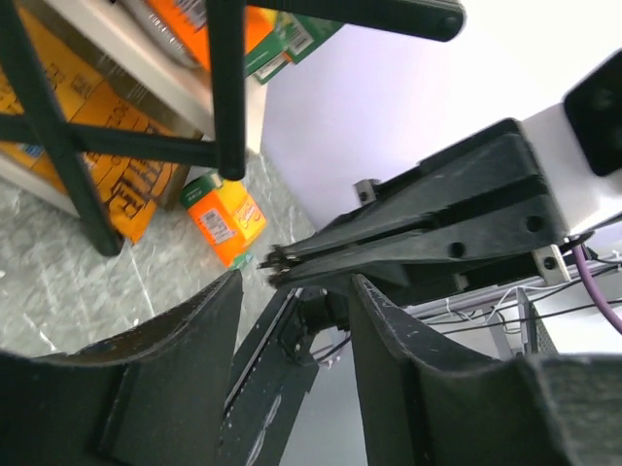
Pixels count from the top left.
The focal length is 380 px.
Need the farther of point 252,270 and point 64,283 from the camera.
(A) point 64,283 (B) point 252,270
B
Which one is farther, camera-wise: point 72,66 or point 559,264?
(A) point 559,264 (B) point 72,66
B
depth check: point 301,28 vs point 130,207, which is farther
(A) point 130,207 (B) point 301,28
A
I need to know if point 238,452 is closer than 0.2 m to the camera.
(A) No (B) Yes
A
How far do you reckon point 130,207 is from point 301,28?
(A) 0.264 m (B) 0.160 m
A
